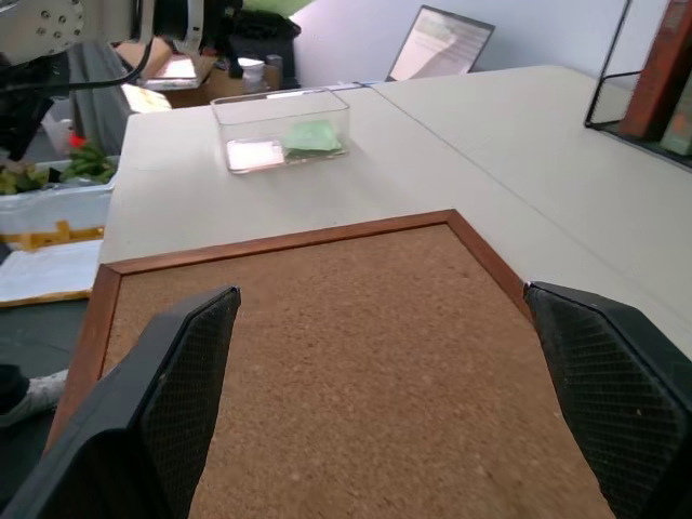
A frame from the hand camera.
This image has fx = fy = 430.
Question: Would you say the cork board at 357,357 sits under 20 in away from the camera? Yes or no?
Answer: yes

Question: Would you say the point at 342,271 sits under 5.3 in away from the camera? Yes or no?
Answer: no

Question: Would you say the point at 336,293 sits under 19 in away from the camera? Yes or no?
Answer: yes

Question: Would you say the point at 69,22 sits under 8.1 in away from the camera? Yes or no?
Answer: no

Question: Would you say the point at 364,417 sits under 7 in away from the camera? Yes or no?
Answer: no

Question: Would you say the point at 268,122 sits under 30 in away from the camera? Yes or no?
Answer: yes

